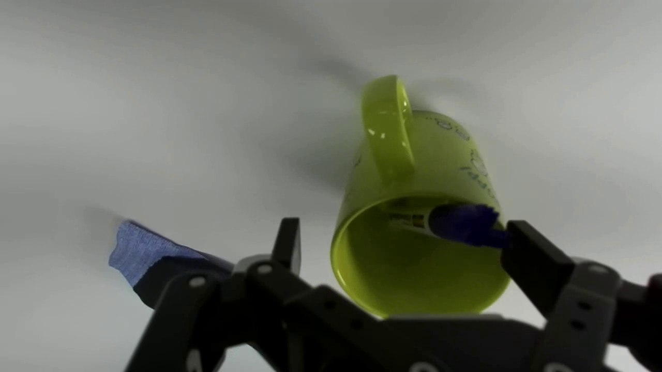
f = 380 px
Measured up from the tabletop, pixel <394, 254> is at 52 millimetres.
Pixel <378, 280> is 78 millimetres above the tabletop.
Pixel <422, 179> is 87 millimetres above the tabletop.
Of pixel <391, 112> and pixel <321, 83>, pixel <391, 112> is higher.
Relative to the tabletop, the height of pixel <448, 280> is 77 millimetres.
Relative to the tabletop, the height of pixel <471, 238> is 117 millimetres.
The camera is 235 millimetres above the tabletop.
